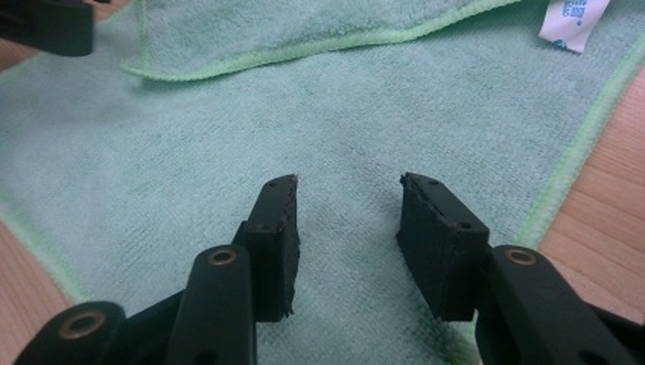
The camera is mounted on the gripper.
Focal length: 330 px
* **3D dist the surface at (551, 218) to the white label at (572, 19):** 9.1 centimeters.
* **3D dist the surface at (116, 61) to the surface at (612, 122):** 23.2 centimeters.
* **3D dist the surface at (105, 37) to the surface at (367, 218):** 19.8 centimeters.
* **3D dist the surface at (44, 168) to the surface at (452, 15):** 19.5 centimeters.
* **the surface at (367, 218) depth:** 9.8 centimeters.
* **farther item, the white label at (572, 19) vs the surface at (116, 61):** The surface at (116, 61).
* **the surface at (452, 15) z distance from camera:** 14.8 centimeters.
